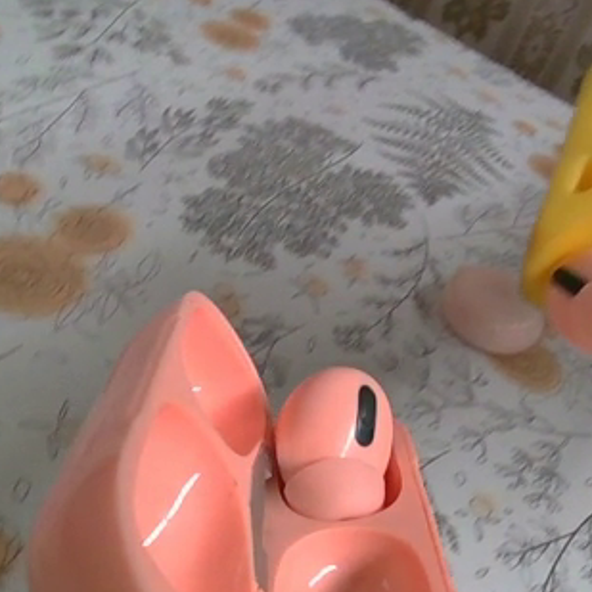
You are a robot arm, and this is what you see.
- Looking at the earbud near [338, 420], would the lid have to come closer to the camera or go farther from it to end up there?
- Farther
- Horizontal position check: is the lid right or left of the earbud in the image?
- Left
- width of the earbud more than 3.3 centimeters? Return a boolean.
- False
